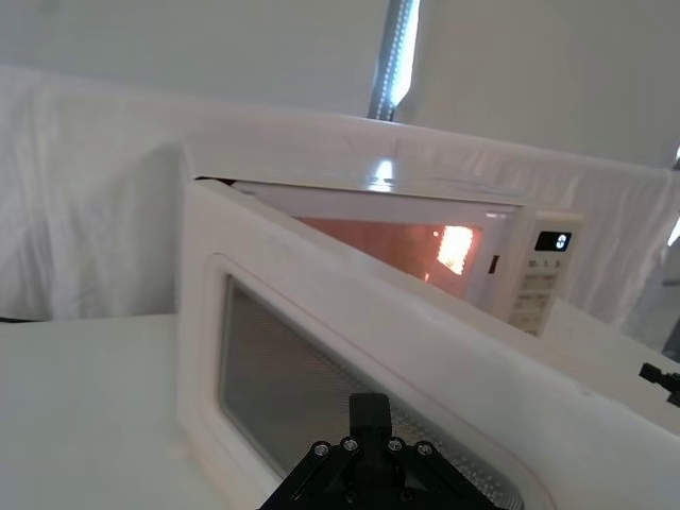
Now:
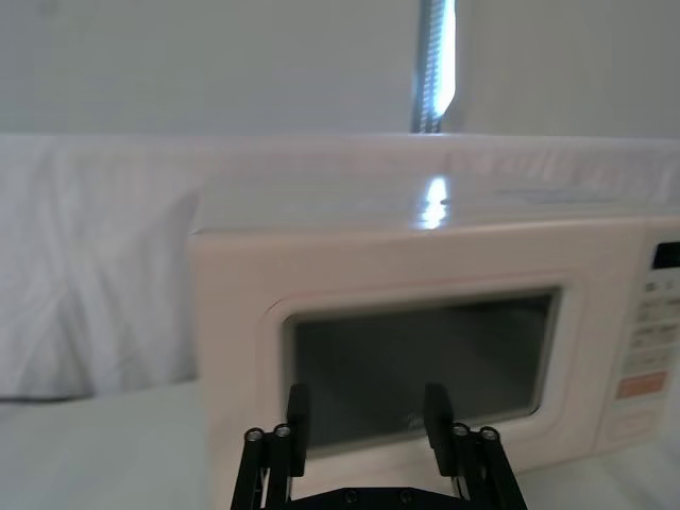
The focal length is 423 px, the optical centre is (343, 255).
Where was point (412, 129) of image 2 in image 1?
[369, 114]
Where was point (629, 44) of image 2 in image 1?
[560, 68]
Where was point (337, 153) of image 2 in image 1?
[302, 127]
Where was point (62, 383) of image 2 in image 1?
[22, 307]
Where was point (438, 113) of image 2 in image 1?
[393, 103]
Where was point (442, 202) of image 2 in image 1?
[386, 180]
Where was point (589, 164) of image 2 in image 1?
[512, 166]
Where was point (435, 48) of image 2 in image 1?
[397, 43]
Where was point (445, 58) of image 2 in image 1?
[405, 54]
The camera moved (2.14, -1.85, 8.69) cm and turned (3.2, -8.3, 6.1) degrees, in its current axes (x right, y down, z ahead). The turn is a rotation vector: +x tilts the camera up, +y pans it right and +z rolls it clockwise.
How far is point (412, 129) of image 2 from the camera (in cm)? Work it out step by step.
In image 1: (369, 114)
Lens distortion: small
Without the rotation = (369, 114) rotated by (-3.2, 8.3, -6.1) degrees = (416, 132)
Disparity in x = 416 − 412 = 4 px, too small to triangulate
Estimated depth ≈ 86.6 cm
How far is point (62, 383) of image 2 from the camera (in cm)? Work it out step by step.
In image 1: (22, 307)
Lens distortion: small
Without the rotation = (22, 307) rotated by (-3.2, 8.3, -6.1) degrees = (115, 354)
Disparity in x = 115 − 62 = 53 px
Pixels from centre = 115 − 343 = -228 px
Depth = (focal length × move right − pixels from centre × move ahead) ÷ disparity = (423 × 2.14 − (-228) × 8.69) ÷ 53 = (905.22 − (-1981.32)) ÷ 53 = 2886.54 ÷ 53 = 54.5 cm
